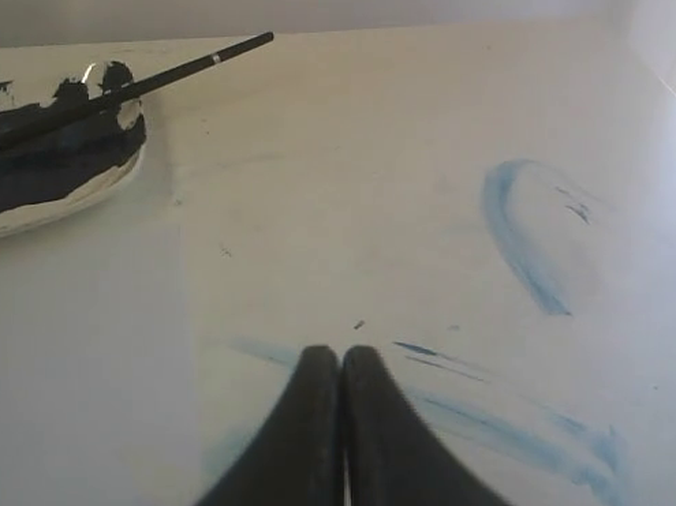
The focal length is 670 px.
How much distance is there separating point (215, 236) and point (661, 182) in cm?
29.9

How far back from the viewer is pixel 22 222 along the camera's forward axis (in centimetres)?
41.4

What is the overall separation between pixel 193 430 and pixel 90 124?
0.305 metres

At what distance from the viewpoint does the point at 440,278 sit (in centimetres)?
38.2

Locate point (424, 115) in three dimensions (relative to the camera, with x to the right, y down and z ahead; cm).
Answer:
(7.0, -11.2, 54.3)

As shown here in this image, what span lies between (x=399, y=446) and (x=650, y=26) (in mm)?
781

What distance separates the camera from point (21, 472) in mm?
291

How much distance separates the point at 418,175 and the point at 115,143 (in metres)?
0.226

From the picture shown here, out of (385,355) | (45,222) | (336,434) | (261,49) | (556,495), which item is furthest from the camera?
(261,49)

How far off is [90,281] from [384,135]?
0.245 meters

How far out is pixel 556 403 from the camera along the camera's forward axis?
313mm

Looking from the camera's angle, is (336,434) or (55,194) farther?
(55,194)

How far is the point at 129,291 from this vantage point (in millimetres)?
381

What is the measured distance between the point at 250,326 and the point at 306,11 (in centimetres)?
49.6

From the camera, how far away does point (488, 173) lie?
470mm

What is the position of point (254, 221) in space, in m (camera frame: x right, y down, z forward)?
(-0.054, -0.020, 0.431)

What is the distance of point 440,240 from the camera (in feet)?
1.347

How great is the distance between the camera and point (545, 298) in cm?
36.8

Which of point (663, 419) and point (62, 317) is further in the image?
point (62, 317)

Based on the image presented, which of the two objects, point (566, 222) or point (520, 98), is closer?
point (566, 222)

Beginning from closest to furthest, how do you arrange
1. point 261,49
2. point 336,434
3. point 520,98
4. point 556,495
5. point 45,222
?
point 336,434 < point 556,495 < point 45,222 < point 520,98 < point 261,49

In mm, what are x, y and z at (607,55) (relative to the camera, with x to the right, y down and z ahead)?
(252, -186, 630)

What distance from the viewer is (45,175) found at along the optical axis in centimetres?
47.4
